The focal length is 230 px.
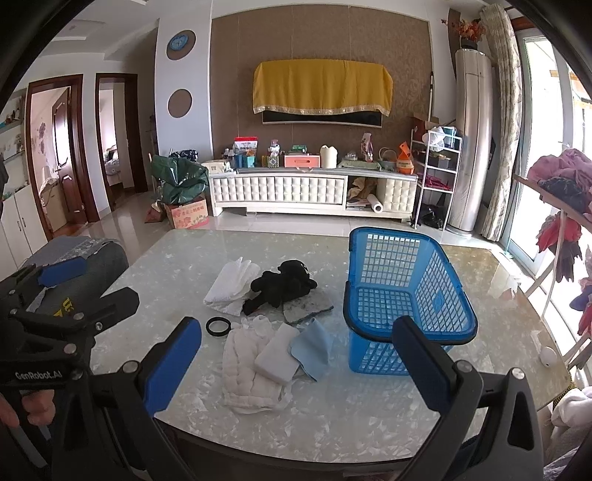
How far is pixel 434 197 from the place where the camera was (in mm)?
1814

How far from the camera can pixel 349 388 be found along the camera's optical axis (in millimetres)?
281

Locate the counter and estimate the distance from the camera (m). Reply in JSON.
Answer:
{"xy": [370, 418], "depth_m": 0.235}

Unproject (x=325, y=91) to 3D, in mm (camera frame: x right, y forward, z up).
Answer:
(224, 1508, 1310)

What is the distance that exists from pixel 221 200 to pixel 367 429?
75.45 inches

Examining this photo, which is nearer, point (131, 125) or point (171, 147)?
point (171, 147)

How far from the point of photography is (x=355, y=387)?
0.923 ft

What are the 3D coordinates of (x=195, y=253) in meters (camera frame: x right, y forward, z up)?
(-0.293, 0.604, -0.004)

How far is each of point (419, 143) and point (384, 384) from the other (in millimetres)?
1880

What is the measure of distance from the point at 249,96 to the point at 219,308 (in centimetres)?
195.7

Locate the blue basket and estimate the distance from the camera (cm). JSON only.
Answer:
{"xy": [407, 296], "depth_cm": 43.4}

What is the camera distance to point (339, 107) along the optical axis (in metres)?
1.575

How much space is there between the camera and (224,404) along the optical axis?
252 mm

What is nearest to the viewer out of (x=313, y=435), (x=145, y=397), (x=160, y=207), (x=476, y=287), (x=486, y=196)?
(x=145, y=397)

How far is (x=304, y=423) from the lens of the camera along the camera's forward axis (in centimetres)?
23.6

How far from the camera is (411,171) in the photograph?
153.6 centimetres

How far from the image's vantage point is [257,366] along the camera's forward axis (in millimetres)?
282

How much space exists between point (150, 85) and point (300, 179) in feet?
9.485

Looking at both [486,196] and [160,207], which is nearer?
[486,196]
